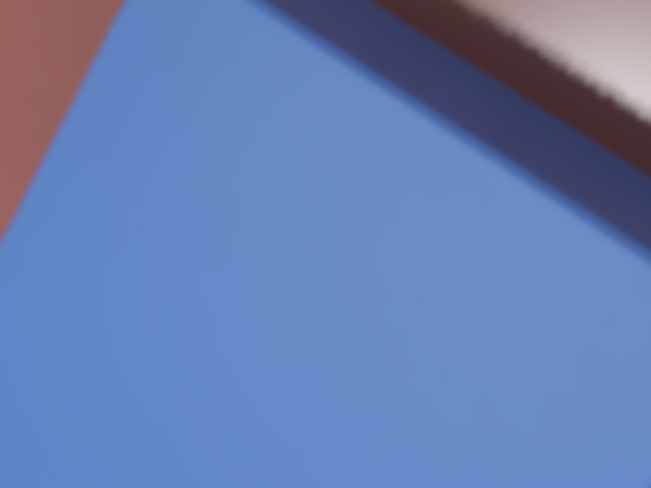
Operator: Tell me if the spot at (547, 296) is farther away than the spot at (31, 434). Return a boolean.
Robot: false
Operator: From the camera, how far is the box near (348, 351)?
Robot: It's 15.1 cm away.
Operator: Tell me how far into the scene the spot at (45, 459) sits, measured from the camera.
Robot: 16.6 cm or so.
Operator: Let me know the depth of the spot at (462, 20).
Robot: 19.4 cm from the camera.
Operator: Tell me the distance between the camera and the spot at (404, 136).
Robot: That's 14.7 cm.
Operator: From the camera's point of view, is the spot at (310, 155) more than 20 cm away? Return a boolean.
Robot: false
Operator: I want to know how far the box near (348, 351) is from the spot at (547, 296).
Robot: Around 2.1 cm.
